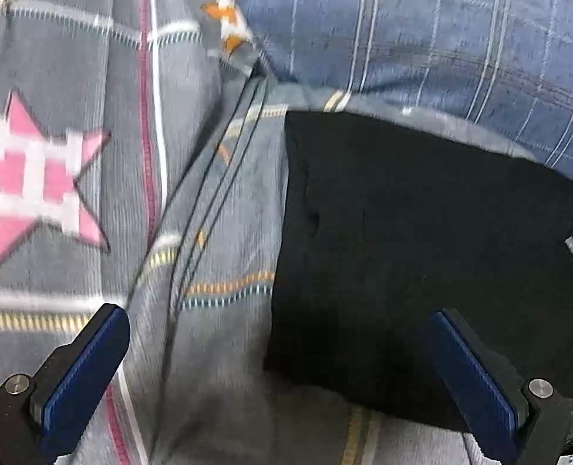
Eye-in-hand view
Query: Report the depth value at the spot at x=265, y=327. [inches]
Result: 7.7 inches
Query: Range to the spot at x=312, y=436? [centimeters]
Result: 16.5 centimeters
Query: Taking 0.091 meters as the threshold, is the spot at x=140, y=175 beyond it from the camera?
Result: Yes
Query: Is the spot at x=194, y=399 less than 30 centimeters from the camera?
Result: Yes
